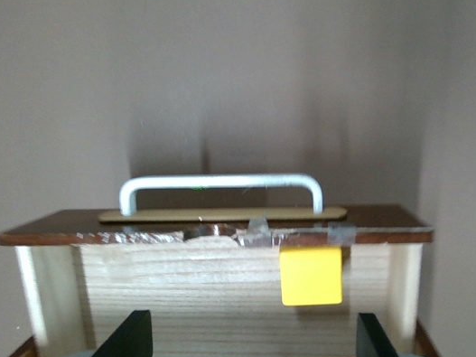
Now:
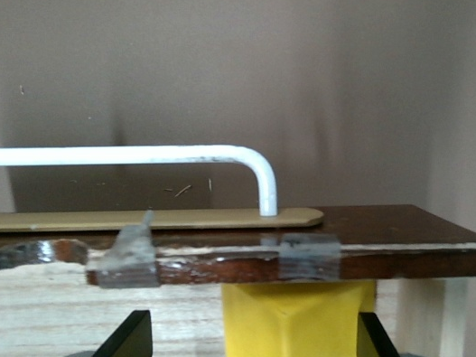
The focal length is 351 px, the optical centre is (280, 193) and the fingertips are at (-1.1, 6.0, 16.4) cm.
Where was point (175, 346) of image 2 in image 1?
[258, 285]
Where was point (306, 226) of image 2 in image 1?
[339, 218]
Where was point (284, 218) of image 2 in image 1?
[327, 213]
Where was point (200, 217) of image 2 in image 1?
[282, 213]
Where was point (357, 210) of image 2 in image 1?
[365, 207]
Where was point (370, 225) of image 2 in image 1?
[371, 217]
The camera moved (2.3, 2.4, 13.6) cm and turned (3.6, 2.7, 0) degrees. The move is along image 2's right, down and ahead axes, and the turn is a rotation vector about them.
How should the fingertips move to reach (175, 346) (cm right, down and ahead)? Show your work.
In image 1: (258, 285)
Lens distortion: small
Without the rotation = (258, 285) rotated by (-3.6, -2.7, 0) degrees = (241, 309)
Parallax in x = 241 - 175 = 66 px
Pixels from centre = 241 - 280 = -39 px
Depth = (focal length * move right - pixels from centre * move ahead) / parallax = (351 * 2.3 - (-39) * 13.6) / 66 = (807.3 - (-530.4)) / 66 = 1337.7 / 66 = 20.3 cm
Right of the camera = (x - centre x) * depth / focal length = (175 - 280) * 20.3 / 351 = -6.1 cm
Down from the camera = (y - centre y) * depth / focal length = (346 - 193) * 20.3 / 351 = 8.8 cm
Offset = (right, down, depth) - fingertips = (-6.1, 8.8, 20.3) - (-1.1, 6.0, 16.4) = (-5.0, 2.8, 3.9) cm
Between the fingers? no
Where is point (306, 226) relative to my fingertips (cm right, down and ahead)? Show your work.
In image 1: (339, 218)
Lens distortion: small, but there's too little parallax to triangulate reliably
Depth by eye ≈ 14.4 cm
Right of the camera = (x - centre x) * depth / focal length = (306 - 280) * 14.4 / 351 = 1.1 cm
Down from the camera = (y - centre y) * depth / focal length = (226 - 193) * 14.4 / 351 = 1.4 cm
Offset = (right, down, depth) - fingertips = (1.1, 1.4, 14.4) - (-1.1, 6.0, 16.4) = (2.2, -4.6, -2.0) cm
Between the fingers? no
